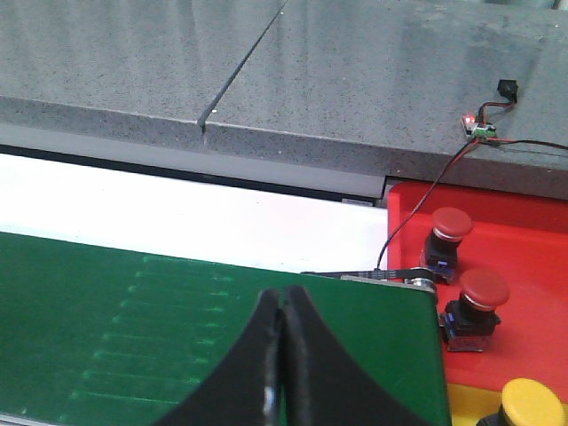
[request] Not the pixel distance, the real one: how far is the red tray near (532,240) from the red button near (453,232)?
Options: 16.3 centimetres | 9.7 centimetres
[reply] 16.3 centimetres
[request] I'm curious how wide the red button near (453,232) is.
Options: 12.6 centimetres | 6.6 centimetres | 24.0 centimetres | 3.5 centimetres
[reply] 3.5 centimetres
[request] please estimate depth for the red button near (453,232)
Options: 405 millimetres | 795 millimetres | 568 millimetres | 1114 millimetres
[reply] 405 millimetres
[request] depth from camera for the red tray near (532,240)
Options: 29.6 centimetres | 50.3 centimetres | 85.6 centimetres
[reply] 50.3 centimetres
